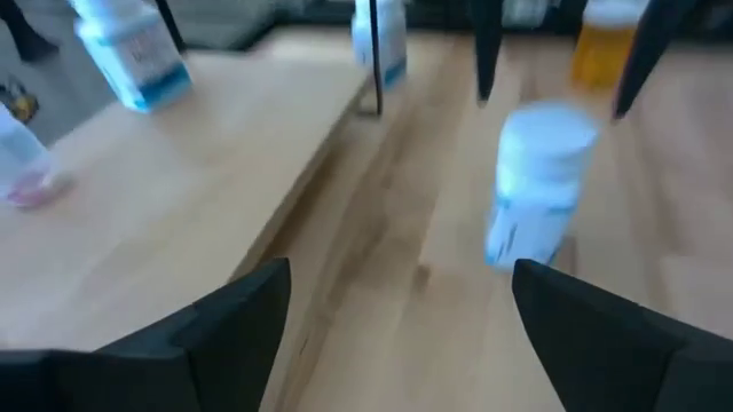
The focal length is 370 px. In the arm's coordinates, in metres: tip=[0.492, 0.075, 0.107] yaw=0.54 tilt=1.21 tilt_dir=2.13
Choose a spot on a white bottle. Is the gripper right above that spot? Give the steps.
White bottle: at (123, 33)
Going straight down, the gripper lands at: (403, 404)
Error right in the image ≈ -0.174 m
Error up in the image ≈ 0.192 m
Image right, in the arm's axes = (cos(yaw), sin(yaw)) = (cos(0.54), sin(0.54)) = (0.858, 0.514)
Image up, in the arm's axes = (-sin(yaw), cos(yaw)) = (-0.514, 0.858)
Move = error right × image right + error up × image up = -0.174 × (0.858, 0.514) + 0.192 × (-0.514, 0.858) = (-0.248, 0.075) m
Goal = tip + move = (0.492, 0.075) + (-0.248, 0.075) = (0.244, 0.150) m
Distance to move = √((-0.248)² + 0.075²) = 0.259 m
Lined up (within 0.02 m)? 0.259 ≥ 0.02, so no
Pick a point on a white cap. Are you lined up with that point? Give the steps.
White cap: at (551, 131)
Going straight down, the gripper lands at: (403, 404)
Error right in the image ≈ 0.073 m
Error up in the image ≈ 0.081 m
Image right, in the arm's axes = (cos(yaw), sin(yaw)) = (cos(0.54), sin(0.54)) = (0.858, 0.514)
Image up, in the arm's axes = (-sin(yaw), cos(yaw)) = (-0.514, 0.858)
Move = error right × image right + error up × image up = 0.073 × (0.858, 0.514) + 0.081 × (-0.514, 0.858) = (0.021, 0.107) m
Goal = tip + move = (0.492, 0.075) + (0.021, 0.107) = (0.513, 0.182) m
Distance to move = √(0.021² + 0.107²) = 0.109 m
Lined up (within 0.02 m)? 0.109 ≥ 0.02, so no
